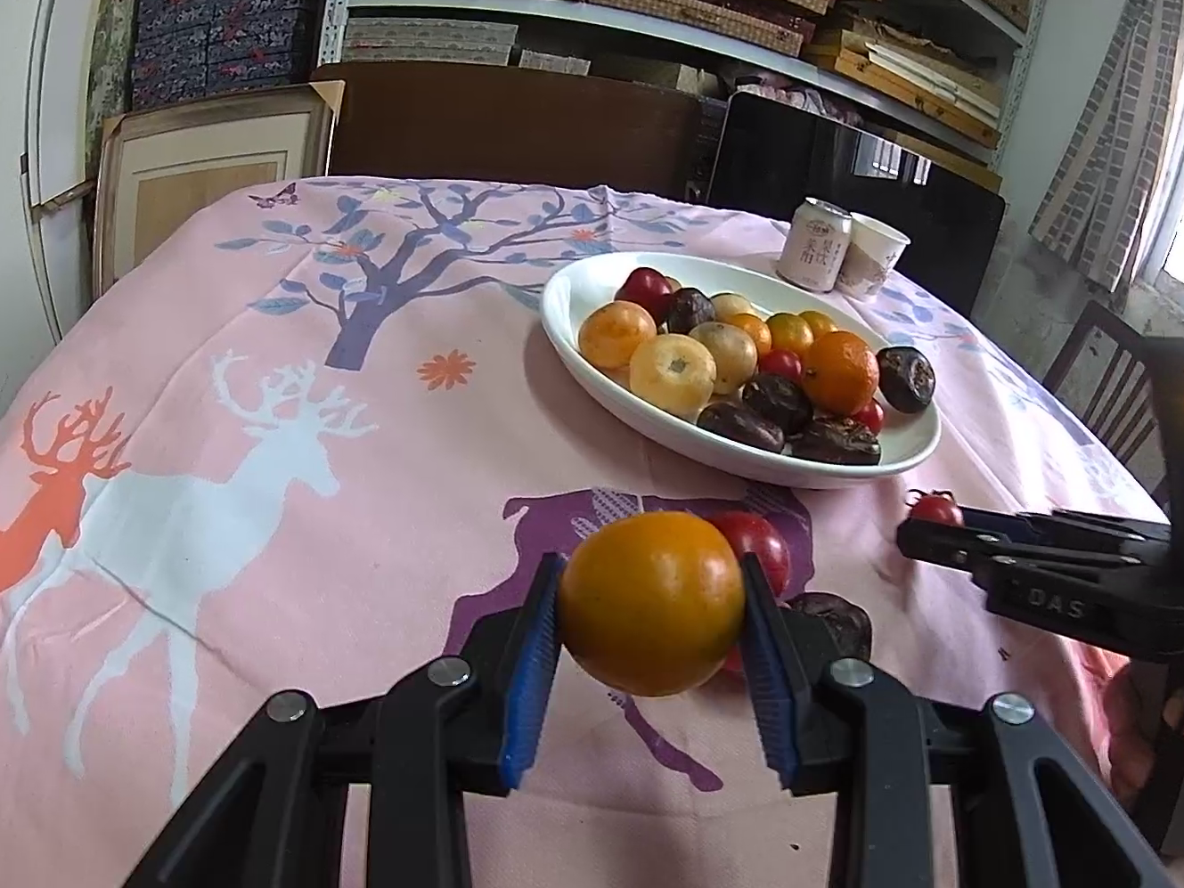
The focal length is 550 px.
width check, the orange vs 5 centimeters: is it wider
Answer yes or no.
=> no
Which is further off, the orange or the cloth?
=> the cloth
